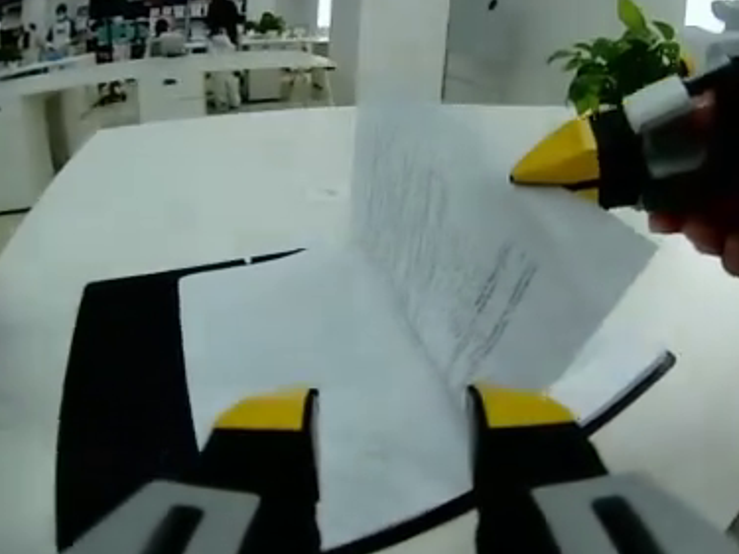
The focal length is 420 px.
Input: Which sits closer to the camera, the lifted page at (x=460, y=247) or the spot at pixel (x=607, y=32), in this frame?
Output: The lifted page at (x=460, y=247).
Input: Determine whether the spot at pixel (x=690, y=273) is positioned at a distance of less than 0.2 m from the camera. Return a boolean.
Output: False
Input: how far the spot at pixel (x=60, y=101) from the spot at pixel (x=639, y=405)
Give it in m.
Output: 3.454 m.
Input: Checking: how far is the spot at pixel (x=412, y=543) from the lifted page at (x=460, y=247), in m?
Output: 0.184 m.
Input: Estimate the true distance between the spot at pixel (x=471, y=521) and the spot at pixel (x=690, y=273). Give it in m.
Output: 0.436 m.
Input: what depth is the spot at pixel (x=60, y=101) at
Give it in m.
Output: 2.237 m.
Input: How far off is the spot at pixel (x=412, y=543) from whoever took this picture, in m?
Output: 0.202 m.
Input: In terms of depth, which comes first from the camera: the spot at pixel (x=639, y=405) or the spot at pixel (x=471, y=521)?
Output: The spot at pixel (x=471, y=521).
